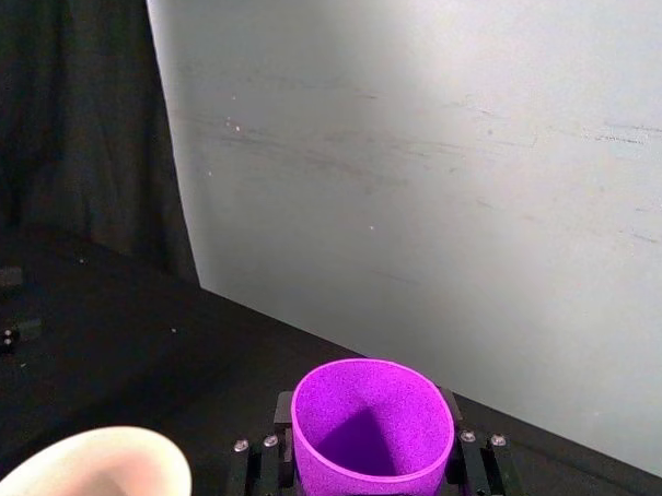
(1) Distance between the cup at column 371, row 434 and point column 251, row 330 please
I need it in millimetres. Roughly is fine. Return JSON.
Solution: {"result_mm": 431}
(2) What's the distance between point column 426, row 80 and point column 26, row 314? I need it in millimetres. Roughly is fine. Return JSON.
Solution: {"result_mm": 666}
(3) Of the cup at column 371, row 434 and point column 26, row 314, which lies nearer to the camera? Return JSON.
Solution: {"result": "cup at column 371, row 434"}
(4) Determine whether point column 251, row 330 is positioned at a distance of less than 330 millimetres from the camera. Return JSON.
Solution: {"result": false}
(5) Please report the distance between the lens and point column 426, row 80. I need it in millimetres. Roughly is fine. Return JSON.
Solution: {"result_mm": 666}
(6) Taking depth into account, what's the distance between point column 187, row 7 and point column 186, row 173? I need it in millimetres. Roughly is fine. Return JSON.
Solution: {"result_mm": 348}
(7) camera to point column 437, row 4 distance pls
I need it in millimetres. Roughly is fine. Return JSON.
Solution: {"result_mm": 620}
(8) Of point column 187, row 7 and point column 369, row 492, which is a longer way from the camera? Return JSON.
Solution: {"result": "point column 187, row 7"}
